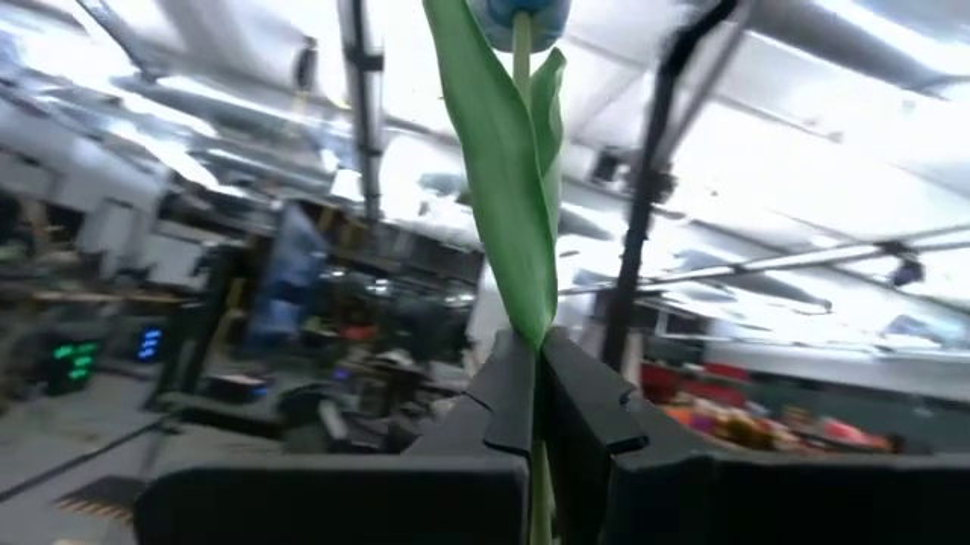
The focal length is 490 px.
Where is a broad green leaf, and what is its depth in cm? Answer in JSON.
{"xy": [482, 100], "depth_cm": 10.4}
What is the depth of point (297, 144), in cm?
473.4
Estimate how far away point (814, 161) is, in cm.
337.7
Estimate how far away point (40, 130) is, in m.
4.234
